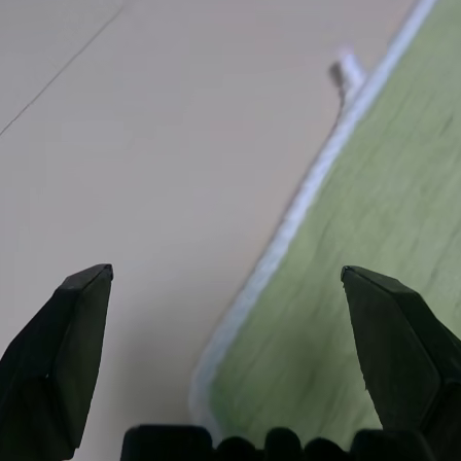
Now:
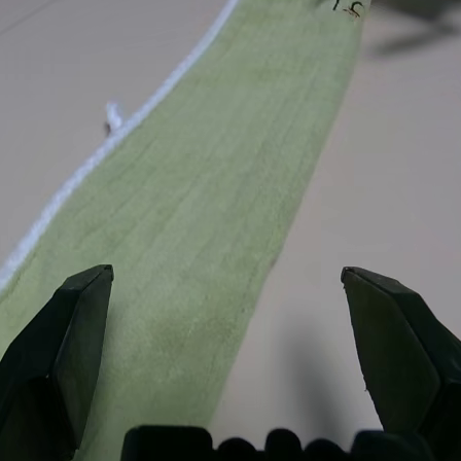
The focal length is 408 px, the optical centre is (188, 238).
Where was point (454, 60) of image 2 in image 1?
out of view
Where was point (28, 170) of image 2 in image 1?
[267, 129]
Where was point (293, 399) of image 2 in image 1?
out of view
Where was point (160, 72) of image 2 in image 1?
[394, 7]
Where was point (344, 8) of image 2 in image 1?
out of view
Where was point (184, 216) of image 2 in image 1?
[456, 195]
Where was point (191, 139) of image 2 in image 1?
[451, 101]
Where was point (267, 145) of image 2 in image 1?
out of view
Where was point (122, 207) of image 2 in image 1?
[384, 180]
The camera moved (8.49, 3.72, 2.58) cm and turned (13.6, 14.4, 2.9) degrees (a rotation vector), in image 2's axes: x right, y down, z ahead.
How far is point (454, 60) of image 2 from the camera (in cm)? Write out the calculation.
In image 1: out of view, so can't triangulate
Depth by eye ≈ 29.1 cm
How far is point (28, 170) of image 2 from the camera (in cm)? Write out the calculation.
In image 1: (267, 129)
Lens distortion: small
Without the rotation = (267, 129) rotated by (-13.6, -14.4, -2.9) degrees = (159, 229)
Shift in x = 159 - 28 = 131 px
Pixels from centre = 159 - 188 = -29 px
Depth = (focal length × move right - pixels from centre × move ahead) / shift = (408 × 8.49 - (-29) × 2.58) / 131 = (3463.92 - (-74.82)) / 131 = 3538.74 / 131 = 27.0 cm
